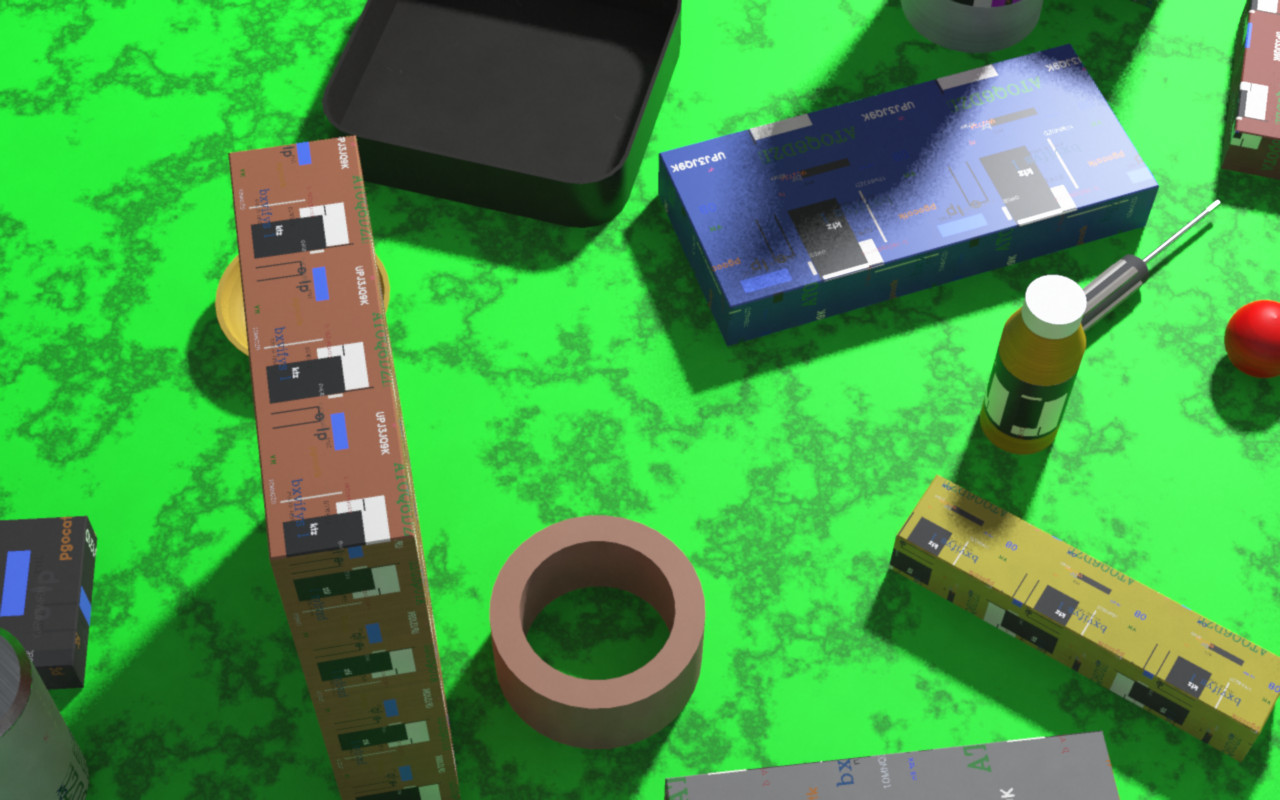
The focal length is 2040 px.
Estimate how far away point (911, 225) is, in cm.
113.8
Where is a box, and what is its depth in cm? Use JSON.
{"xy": [902, 192], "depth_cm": 115.0}
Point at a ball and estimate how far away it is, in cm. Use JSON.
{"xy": [1255, 339], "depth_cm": 109.9}
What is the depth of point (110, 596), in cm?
105.0
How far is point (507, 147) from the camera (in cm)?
121.2
